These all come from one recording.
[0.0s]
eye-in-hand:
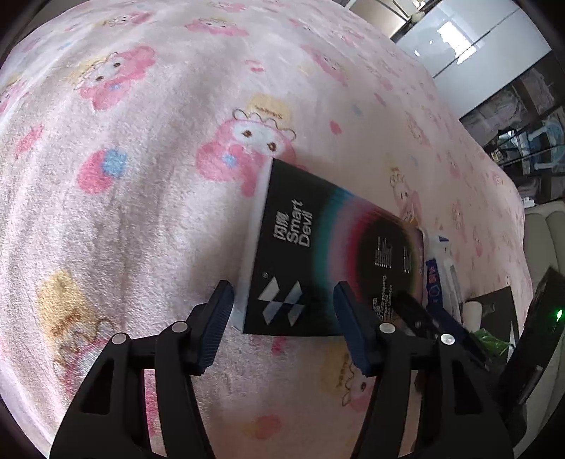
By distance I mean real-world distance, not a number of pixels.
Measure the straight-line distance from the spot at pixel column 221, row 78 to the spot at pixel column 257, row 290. Around 0.17 m, point to point.
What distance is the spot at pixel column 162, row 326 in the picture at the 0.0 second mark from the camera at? Around 0.09 m.
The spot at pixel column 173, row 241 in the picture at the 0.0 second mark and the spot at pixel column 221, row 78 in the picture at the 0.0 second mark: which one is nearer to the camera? It's the spot at pixel column 173, row 241 in the picture at the 0.0 second mark.
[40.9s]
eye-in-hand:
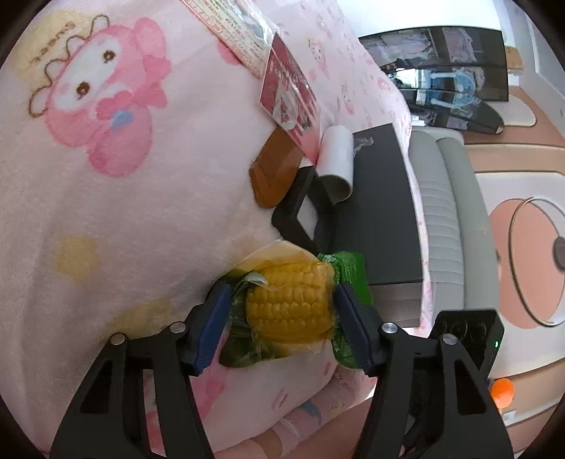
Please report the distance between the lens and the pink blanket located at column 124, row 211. Estimated at 0.07 m.
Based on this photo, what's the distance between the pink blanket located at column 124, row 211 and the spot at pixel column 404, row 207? Close to 0.22 m.
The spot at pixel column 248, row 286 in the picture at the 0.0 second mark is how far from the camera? Around 0.10 m.
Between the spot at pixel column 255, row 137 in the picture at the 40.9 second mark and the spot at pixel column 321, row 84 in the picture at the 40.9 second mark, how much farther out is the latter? It's 0.13 m farther away.
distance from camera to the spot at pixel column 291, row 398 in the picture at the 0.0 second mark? About 0.11 m.
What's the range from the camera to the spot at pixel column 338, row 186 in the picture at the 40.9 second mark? 0.22 m or so.
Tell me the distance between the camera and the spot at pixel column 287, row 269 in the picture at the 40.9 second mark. 0.12 m or so.
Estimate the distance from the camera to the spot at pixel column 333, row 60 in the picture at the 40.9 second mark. The camera is 0.34 m from the spot at pixel column 333, row 60 in the picture at the 40.9 second mark.
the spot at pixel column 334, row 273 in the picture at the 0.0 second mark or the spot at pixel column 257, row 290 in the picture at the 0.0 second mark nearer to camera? I'd say the spot at pixel column 257, row 290 in the picture at the 0.0 second mark.
